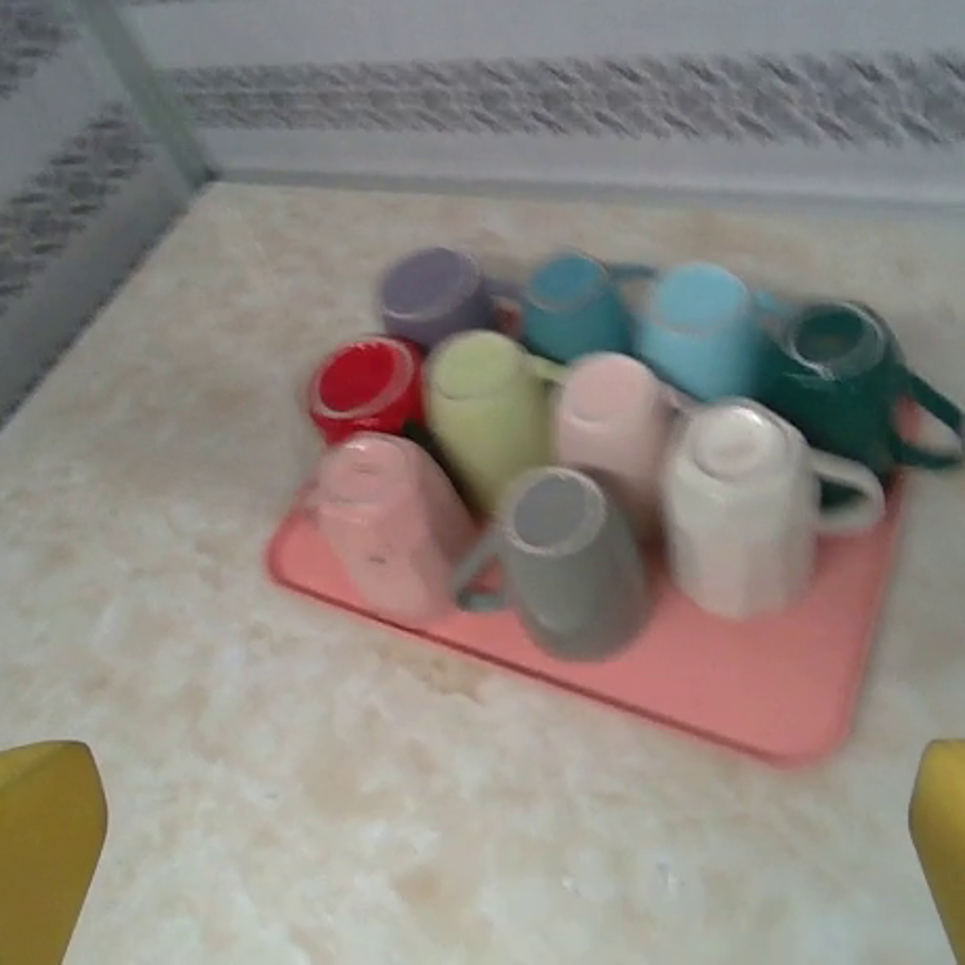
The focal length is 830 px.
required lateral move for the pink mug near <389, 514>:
left
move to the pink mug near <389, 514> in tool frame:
6.0cm to the left, 13.8cm down, 31.4cm forward
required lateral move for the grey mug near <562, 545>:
right
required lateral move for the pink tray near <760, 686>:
right
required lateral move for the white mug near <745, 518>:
right
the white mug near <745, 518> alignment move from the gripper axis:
11.5cm to the right, 12.0cm down
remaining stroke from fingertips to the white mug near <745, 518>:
27.5cm
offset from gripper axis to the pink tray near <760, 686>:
13.7cm to the right, 22.4cm down
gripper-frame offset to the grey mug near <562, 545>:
2.8cm to the right, 13.6cm down, 27.7cm forward
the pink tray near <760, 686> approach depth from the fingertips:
27.8cm
